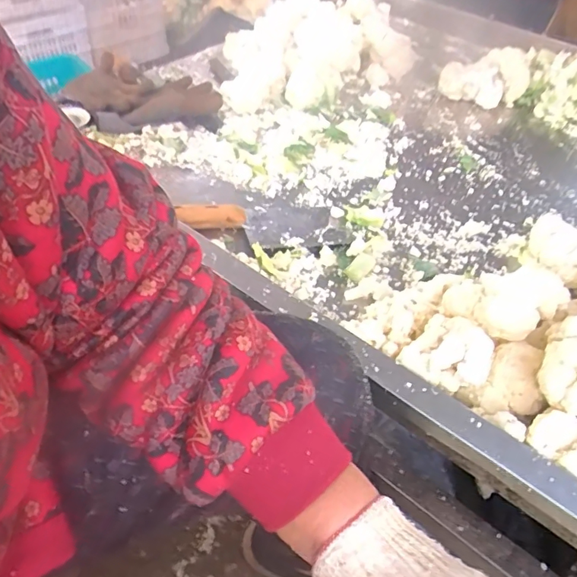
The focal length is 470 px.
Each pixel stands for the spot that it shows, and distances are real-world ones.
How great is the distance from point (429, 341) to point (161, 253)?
0.275 m

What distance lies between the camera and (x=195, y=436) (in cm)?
27.4

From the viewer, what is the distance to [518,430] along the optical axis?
0.414 meters

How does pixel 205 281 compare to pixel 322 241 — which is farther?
pixel 322 241

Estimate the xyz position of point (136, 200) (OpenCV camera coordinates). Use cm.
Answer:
(-9.2, -5.3, 28.5)

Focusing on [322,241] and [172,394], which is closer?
[172,394]

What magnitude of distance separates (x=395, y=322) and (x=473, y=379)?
10.7 centimetres

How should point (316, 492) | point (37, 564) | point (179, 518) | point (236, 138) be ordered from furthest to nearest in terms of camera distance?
point (236, 138) → point (179, 518) → point (37, 564) → point (316, 492)

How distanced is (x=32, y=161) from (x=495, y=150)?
862 millimetres

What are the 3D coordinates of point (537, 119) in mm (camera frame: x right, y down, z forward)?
(527, -359, 1001)

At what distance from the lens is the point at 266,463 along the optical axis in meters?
0.274

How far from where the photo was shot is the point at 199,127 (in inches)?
31.30

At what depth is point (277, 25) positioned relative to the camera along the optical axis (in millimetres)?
963

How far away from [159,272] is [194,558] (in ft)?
1.954

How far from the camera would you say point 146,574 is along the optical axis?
697mm

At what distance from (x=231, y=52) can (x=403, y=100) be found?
358 mm

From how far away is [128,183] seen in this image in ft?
0.949

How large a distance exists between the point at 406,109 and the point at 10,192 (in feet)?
2.927

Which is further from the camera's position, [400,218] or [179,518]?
[400,218]

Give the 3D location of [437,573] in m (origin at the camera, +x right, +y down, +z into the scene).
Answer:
(0.072, 0.138, 0.229)

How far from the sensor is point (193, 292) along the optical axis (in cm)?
30.7

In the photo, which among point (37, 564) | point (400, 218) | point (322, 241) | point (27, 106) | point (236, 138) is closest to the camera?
point (27, 106)

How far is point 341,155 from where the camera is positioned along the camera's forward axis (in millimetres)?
771
